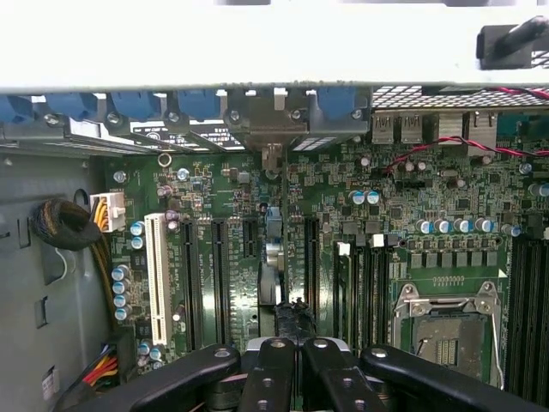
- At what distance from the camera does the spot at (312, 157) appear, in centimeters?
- I'd say 22.2 centimeters.
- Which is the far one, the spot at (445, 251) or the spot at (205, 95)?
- The farther one is the spot at (445, 251).
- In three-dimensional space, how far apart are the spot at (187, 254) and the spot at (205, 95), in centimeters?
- Estimated: 14.6 centimeters.
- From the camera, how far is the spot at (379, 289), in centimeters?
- I'd estimate 23.1 centimeters.
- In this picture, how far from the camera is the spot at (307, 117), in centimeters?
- About 10.9 centimeters.
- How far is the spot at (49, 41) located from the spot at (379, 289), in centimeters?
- They're about 21.9 centimeters apart.
